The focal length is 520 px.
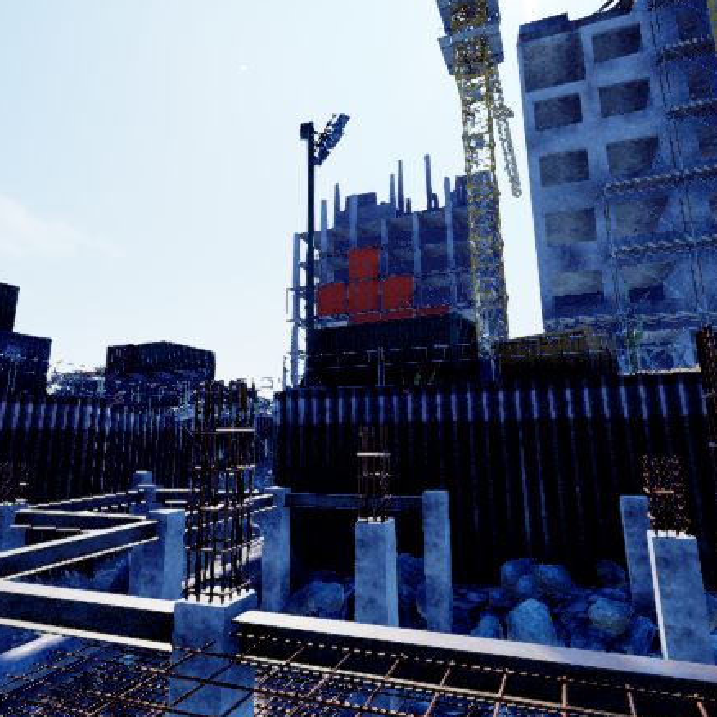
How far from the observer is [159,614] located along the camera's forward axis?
6022 millimetres

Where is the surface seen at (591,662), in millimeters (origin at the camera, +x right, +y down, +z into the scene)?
(1864, 2396, 4421)

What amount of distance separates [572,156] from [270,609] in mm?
32155

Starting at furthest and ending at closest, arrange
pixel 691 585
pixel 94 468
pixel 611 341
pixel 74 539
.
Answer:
pixel 94 468 > pixel 611 341 > pixel 74 539 > pixel 691 585

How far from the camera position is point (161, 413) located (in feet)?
102

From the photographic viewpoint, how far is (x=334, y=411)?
1893 cm

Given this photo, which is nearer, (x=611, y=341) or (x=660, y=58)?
(x=611, y=341)

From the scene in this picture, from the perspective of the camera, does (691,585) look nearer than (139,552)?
Yes

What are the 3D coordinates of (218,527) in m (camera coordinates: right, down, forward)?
(-8.04, 9.58, 31.27)

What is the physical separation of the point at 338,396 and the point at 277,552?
5.39 meters

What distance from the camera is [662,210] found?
33.2m

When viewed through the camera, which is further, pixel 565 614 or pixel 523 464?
pixel 523 464

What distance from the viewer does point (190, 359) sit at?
41.5m

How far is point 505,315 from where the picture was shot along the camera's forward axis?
4345 centimetres

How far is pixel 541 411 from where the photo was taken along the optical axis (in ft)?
53.7

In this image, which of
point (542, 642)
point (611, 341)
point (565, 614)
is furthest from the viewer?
point (611, 341)

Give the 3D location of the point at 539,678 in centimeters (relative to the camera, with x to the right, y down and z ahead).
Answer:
(144, 252, 443)

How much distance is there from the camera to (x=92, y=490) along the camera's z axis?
71.6 ft

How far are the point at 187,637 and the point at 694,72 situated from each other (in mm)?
40341

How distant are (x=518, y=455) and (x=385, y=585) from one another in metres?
7.96

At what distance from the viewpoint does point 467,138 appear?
4690 cm

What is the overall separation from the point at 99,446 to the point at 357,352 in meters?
11.4

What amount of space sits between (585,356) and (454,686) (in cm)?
1402
